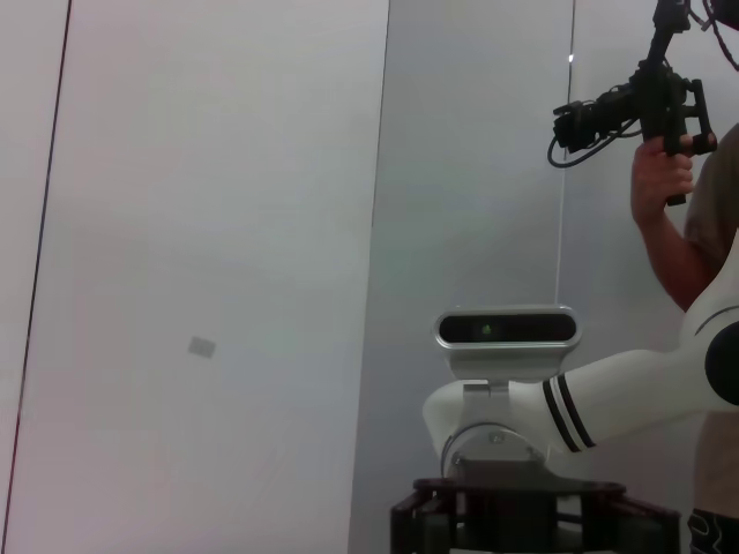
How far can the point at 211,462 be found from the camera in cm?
87.8

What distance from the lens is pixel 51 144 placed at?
2.775 ft

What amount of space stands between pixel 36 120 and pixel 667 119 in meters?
0.726

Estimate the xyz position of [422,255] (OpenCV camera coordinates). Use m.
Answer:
(0.094, -0.038, 1.092)

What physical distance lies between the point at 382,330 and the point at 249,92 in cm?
39.2

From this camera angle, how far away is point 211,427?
0.880m

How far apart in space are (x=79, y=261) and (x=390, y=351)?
45.4cm

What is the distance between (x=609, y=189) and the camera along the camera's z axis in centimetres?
115.6

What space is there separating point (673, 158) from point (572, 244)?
0.338 meters

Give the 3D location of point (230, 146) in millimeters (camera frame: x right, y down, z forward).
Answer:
(-167, -171, 899)

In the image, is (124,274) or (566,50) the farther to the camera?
(566,50)

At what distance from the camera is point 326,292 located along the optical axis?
930 mm

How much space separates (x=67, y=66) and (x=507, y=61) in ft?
2.393

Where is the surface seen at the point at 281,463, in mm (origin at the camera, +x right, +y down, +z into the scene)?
(-103, 235, 905)

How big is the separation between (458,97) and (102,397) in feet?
2.462

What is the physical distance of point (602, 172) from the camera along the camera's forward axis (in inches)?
45.66

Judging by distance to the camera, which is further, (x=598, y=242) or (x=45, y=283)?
(x=598, y=242)

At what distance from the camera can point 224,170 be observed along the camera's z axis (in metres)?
0.896

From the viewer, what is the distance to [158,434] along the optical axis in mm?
862

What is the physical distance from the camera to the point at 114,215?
0.860 m

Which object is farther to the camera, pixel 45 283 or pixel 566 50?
pixel 566 50
